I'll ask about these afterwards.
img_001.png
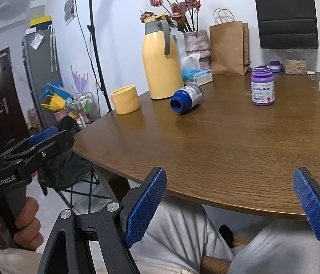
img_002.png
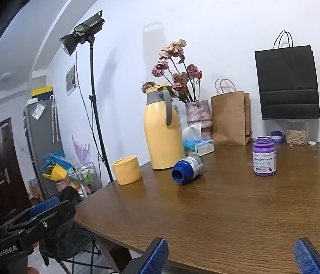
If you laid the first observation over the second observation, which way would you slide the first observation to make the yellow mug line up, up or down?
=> Down.
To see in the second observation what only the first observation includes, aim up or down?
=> Down.
